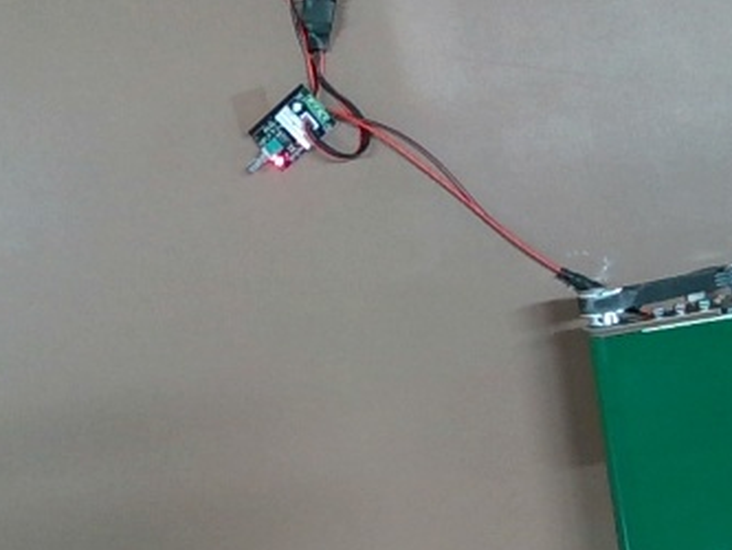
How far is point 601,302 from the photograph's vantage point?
51.5 centimetres

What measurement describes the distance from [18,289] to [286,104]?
0.222 metres

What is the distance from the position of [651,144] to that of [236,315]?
0.304 metres

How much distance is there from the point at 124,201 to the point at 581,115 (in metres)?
0.313

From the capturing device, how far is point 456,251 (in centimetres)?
57.9

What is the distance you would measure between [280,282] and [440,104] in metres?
0.161

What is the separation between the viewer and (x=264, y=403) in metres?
0.585

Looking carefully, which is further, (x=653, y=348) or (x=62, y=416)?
(x=62, y=416)

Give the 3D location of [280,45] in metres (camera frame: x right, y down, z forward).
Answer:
(-0.057, -0.153, 0.569)

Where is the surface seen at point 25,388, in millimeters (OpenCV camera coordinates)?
(-235, 78, 584)

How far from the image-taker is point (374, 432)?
58.6 cm

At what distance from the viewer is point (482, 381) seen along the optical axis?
0.585 meters

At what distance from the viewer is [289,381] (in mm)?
584

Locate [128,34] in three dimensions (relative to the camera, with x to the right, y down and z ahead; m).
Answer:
(-0.158, -0.160, 0.568)

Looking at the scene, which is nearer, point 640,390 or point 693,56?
point 640,390

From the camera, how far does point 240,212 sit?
57.7 centimetres

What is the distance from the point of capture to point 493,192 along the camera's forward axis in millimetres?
576

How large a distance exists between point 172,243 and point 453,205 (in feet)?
0.630

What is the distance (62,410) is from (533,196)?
1.160ft

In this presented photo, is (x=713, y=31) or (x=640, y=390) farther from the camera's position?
(x=713, y=31)

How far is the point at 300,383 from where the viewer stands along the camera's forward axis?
0.584 m
